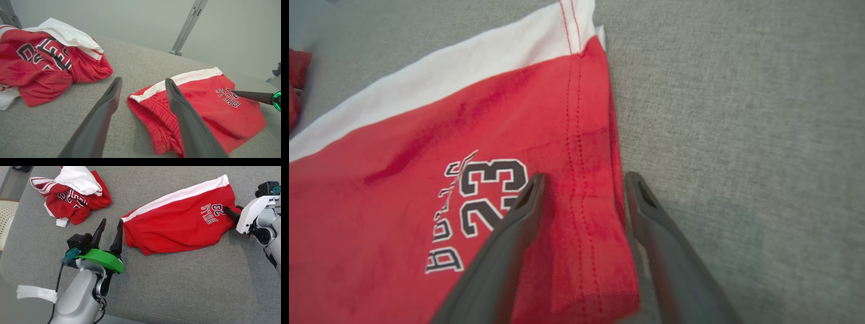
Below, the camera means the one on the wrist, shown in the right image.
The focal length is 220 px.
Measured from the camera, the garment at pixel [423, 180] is 0.133 m away.
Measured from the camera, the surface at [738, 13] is 0.104 m away.
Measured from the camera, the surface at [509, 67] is 0.132 m away.
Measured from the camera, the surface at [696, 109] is 0.095 m away.
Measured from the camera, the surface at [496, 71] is 0.133 m away.
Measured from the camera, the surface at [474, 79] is 0.137 m away.
